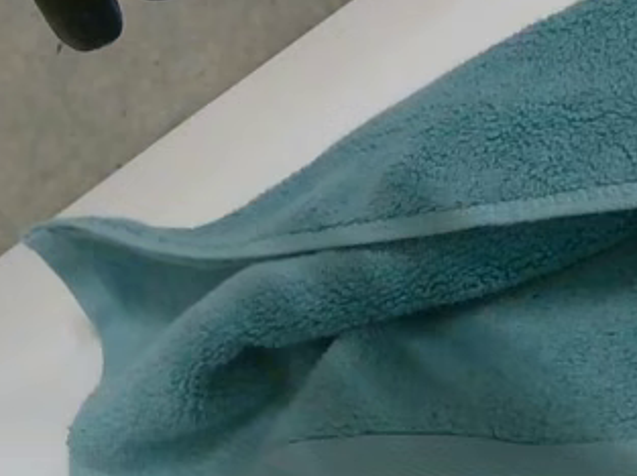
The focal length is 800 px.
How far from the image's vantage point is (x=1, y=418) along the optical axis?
401mm

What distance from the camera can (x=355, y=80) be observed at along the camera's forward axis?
0.511 meters

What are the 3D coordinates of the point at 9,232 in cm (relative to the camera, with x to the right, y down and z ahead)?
(-23.4, -0.4, 62.9)

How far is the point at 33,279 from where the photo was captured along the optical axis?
538 mm

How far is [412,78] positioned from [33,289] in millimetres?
273

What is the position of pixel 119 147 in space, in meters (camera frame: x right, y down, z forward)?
(-0.156, -0.072, 0.646)

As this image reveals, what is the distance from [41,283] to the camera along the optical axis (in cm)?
52.3

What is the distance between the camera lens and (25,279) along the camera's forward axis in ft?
1.801

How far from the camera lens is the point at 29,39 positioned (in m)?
0.599

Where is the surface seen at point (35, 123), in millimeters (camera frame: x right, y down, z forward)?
(-211, -87, 617)

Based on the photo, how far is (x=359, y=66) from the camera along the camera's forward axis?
1.734 feet

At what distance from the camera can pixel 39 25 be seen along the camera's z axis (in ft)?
1.966

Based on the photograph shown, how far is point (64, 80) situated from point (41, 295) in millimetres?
192

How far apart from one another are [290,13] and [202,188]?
233 millimetres

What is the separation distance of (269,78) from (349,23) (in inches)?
3.02

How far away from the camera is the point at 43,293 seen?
1.661 ft

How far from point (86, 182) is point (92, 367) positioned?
0.284 m

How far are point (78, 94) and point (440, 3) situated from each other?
28.4 cm
